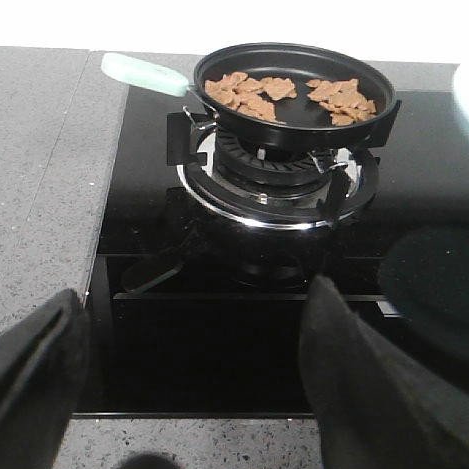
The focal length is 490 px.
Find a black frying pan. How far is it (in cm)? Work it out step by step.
Pixel: (308, 130)
Edges: (103, 70), (395, 112)
Size in the image = sqrt((395 - 103)**2 + (112 - 70)**2) = 295 px
Physical size ~ 22.0 cm
Distance = focal length * physical size / size in the image = 490 * 22.0 / 295 = 36.5 cm
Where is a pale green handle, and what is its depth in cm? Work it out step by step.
Pixel: (130, 70)
Edges: (102, 62), (187, 86)
Size in the image = sqrt((187 - 102)**2 + (86 - 62)**2) = 88 px
Physical size ~ 6.1 cm
Distance = focal length * physical size / size in the image = 490 * 6.1 / 88 = 34.0 cm
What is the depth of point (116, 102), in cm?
55.6
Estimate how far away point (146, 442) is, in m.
0.266
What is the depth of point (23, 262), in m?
0.362
